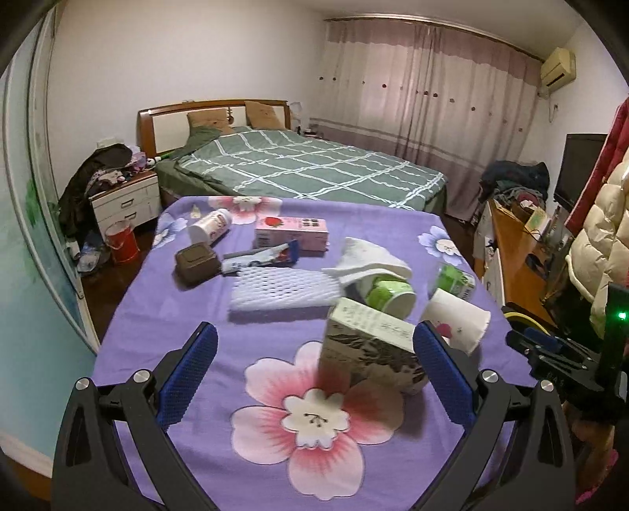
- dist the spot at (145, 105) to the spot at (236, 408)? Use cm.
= 236
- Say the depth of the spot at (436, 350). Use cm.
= 9
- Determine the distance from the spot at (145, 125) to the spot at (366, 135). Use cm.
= 266
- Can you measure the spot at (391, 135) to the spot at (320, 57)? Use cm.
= 167
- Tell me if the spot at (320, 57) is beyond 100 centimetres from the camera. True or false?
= true
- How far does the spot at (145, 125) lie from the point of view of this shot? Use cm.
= 146
